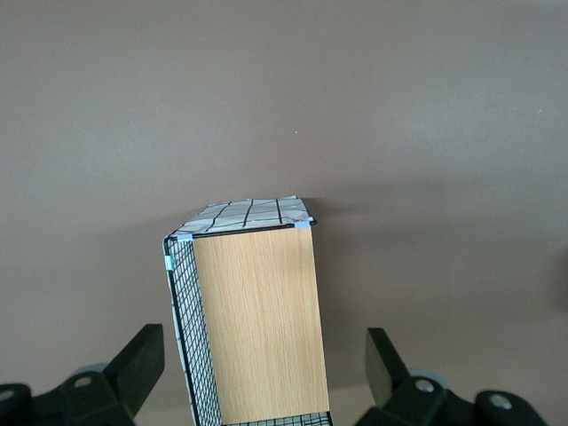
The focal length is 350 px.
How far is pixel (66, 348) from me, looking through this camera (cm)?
Its depth is about 58.8 cm.
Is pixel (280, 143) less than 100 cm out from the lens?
yes
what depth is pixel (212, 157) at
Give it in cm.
55.0 cm or so.
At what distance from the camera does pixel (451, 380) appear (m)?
Estimated at 0.624 m.
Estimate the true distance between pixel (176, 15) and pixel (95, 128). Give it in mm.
Just about 214 mm.
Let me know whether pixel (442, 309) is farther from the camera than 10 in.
yes
